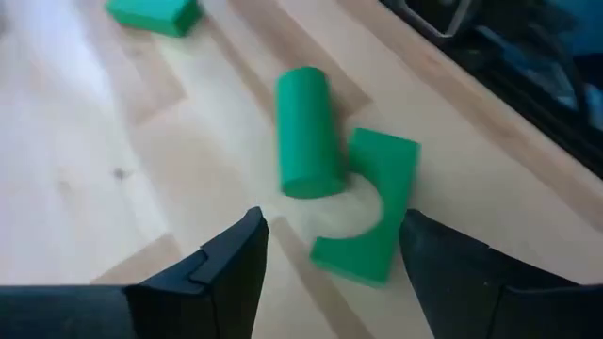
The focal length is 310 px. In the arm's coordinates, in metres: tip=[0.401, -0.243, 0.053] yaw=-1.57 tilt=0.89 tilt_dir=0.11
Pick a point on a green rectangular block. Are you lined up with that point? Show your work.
Green rectangular block: pixel (166, 17)
Where the gripper would land, going straight down: (334, 233)
Gap right in the image ≈ -0.103 m
Gap up in the image ≈ 0.152 m
Image right, in the arm's axes = (cos(yaw), sin(yaw)) = (cos(-1.57), sin(-1.57)) = (0.001, -1.000)
Image up, in the arm's axes = (-sin(yaw), cos(yaw)) = (1.000, 0.001)
Move = gap right * image right + gap up * image up = -0.103 * (0.001, -1.000) + 0.152 * (1.000, 0.001) = (0.152, 0.103) m
New position = tip + move = (0.401, -0.243) + (0.152, 0.103) = (0.553, -0.140) m
Length of the move = sqrt(0.152^2 + 0.103^2) = 0.184 m
Lined up (within 0.02 m)? 0.184 >= 0.02, so no
